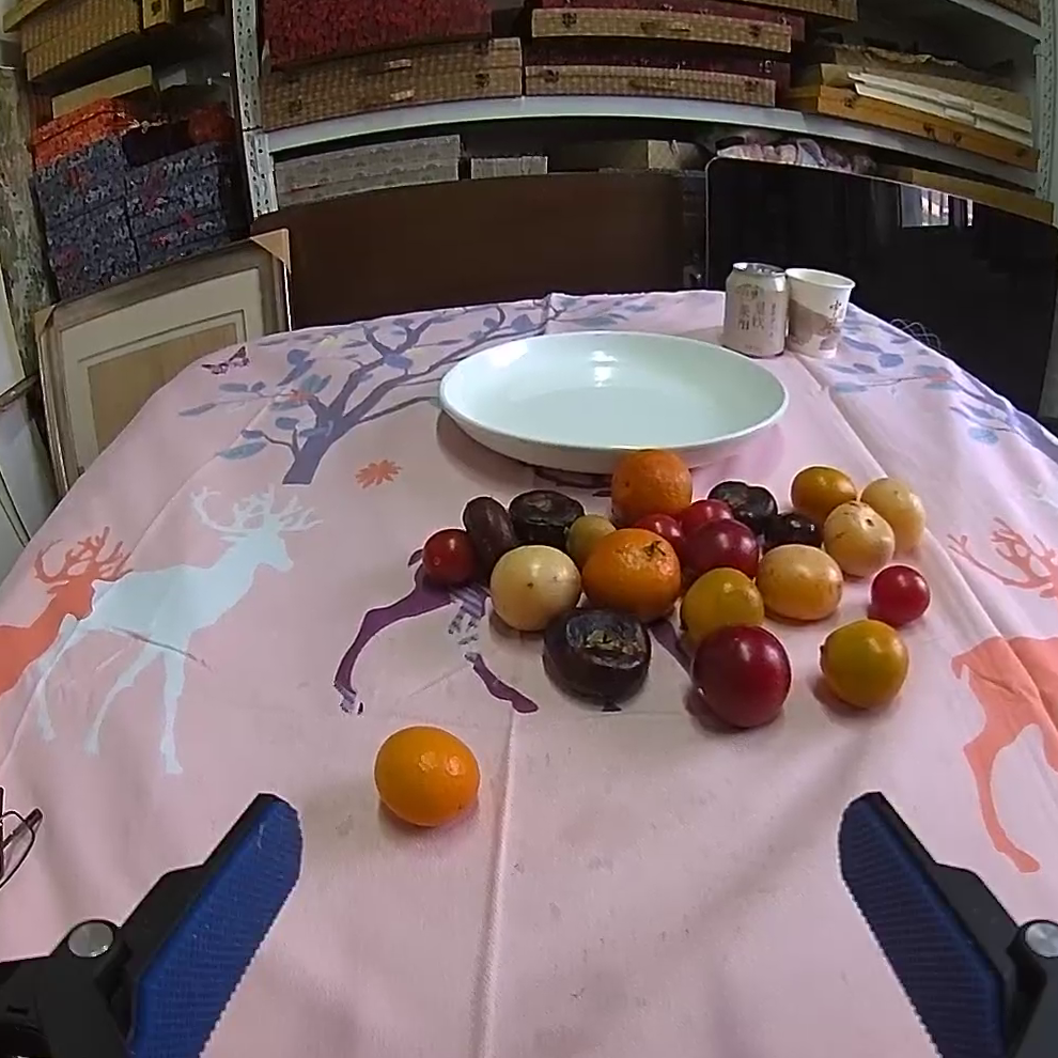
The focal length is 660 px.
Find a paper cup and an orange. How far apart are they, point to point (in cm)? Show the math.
Paper cup: pixel (819, 297), depth ≈ 56.2 cm
Orange: pixel (426, 771), depth ≈ 21.5 cm
Difference in the image plane ≈ 47.4 cm
Depth difference = 56.2 − 21.5 = 34.7 cm
Total distance = √(difference in the image plane² + depth difference²) = √(47.4² + 34.7²) = 58.7 cm
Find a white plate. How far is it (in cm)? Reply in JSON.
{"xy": [551, 399], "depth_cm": 50.1}
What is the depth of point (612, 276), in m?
1.235
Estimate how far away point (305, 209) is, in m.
1.076
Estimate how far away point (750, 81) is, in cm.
99.4
